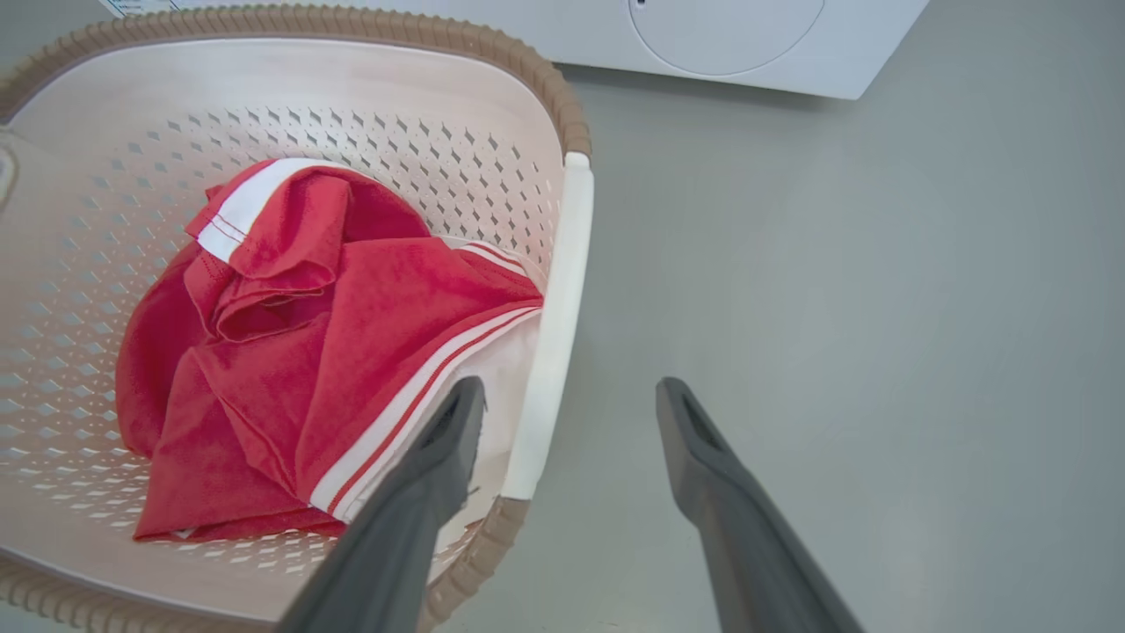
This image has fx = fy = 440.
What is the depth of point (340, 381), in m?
0.19
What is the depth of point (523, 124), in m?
0.18
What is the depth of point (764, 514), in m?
0.07
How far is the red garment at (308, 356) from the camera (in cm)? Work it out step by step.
Real span ≈ 18.6 cm
Edge pixels: (196, 539), (403, 202)
Span in pixels = √((403 - 196)² + (539 - 202)²) = 395 px
Depth = focal length · real span / span in pixels = 440 · 18.6 / 395 = 20.7 cm
